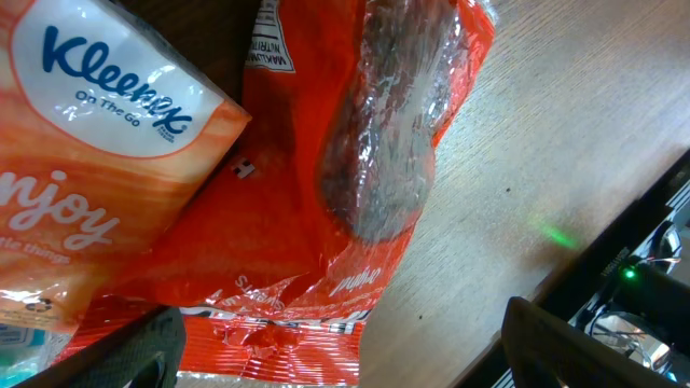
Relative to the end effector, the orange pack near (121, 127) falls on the left.
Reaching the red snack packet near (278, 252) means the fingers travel 18 mm to the left, 16 mm up and 9 mm forward.
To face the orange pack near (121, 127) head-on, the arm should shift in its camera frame up.
